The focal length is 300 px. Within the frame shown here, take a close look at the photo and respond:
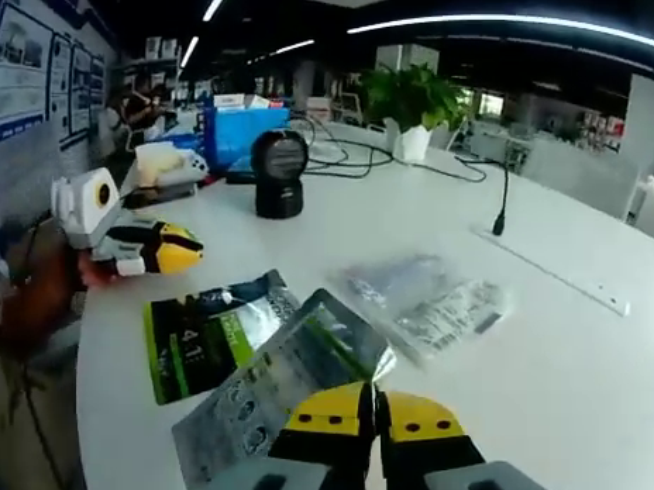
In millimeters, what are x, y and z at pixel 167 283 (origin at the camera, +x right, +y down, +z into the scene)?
(-188, 44, 309)

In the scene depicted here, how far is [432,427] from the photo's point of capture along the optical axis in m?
0.073

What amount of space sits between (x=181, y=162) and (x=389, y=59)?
18.214ft

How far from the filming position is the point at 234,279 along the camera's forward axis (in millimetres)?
322

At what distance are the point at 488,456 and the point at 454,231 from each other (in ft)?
1.189

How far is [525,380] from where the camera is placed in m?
0.191

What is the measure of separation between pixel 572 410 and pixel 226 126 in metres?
0.832

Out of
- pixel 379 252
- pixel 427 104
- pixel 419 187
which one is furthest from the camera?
pixel 427 104

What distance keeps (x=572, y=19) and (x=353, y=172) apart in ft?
12.847

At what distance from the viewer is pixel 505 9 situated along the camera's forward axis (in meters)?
2.456

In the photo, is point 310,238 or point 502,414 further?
point 310,238

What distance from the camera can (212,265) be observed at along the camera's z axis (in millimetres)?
346

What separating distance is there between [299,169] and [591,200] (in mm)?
930

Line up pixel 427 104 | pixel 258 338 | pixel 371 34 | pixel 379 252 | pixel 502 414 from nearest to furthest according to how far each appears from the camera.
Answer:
pixel 502 414 → pixel 258 338 → pixel 379 252 → pixel 427 104 → pixel 371 34

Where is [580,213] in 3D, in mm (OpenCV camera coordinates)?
(668, -87, 583)

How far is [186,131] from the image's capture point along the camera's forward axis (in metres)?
0.919

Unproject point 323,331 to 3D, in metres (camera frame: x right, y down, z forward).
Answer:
(-0.003, 0.046, 0.154)

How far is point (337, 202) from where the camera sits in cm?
53.9

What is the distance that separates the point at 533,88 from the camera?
374.3cm

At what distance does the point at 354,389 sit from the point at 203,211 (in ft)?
1.521

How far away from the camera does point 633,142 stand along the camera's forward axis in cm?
247.7

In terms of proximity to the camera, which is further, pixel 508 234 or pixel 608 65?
pixel 608 65

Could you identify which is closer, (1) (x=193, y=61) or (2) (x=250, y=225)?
(2) (x=250, y=225)
